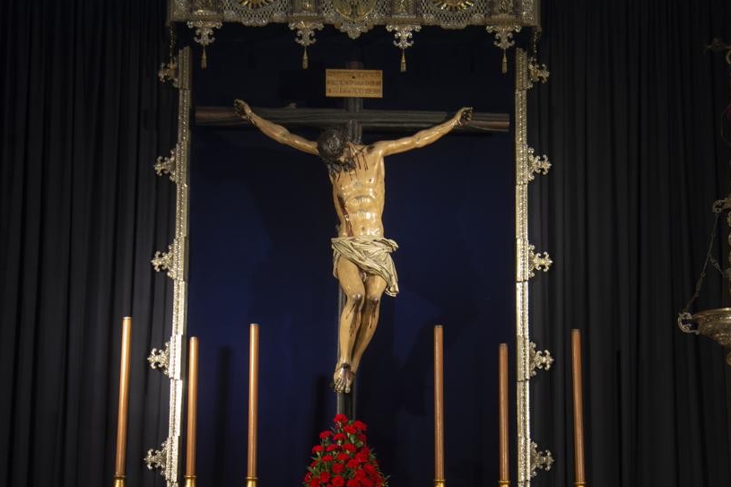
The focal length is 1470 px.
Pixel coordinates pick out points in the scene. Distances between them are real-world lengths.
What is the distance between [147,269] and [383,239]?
4.84 ft

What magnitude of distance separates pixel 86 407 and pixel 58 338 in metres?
0.45

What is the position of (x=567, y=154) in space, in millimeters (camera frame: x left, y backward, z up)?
(-1248, -9111, 548)

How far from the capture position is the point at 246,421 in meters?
8.79

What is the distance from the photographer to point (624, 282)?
29.0ft

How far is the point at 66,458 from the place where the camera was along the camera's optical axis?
8503 mm

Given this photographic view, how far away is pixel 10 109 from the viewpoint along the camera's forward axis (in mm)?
8980

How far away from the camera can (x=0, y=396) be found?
8.54m

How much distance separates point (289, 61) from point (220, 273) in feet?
4.69

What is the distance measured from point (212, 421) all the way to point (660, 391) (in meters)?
2.68

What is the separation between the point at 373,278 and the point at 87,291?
1.76 m

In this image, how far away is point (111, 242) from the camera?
29.1 ft

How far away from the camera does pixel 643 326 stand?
875 cm

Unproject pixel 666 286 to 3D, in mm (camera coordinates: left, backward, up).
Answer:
(-1811, -8827, -259)

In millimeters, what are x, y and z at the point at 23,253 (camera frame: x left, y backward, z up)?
(2050, -8782, -59)

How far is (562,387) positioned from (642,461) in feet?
2.08

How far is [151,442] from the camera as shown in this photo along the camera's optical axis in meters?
8.63

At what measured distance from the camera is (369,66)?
933 centimetres
